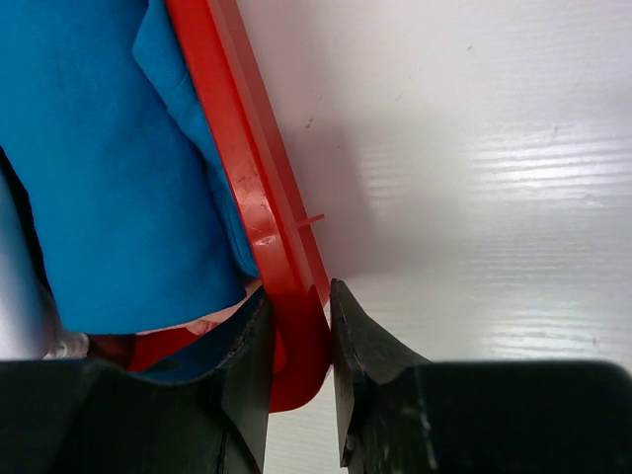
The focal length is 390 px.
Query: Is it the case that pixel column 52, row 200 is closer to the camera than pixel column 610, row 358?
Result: yes
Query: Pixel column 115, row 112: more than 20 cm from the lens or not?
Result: no
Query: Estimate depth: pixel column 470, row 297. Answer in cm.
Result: 18.6 cm
